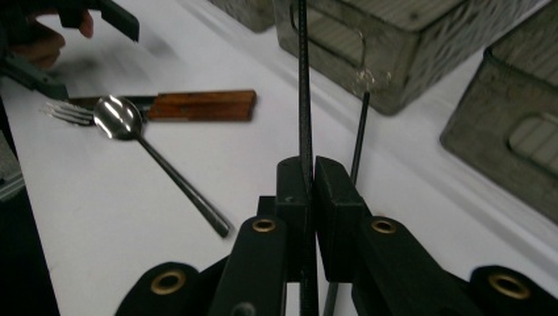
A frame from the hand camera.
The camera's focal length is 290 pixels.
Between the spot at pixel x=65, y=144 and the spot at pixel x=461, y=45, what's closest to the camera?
The spot at pixel x=461, y=45.
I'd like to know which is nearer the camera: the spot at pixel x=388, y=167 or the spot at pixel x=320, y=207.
The spot at pixel x=320, y=207.
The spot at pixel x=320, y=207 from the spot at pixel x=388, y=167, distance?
0.139 m.
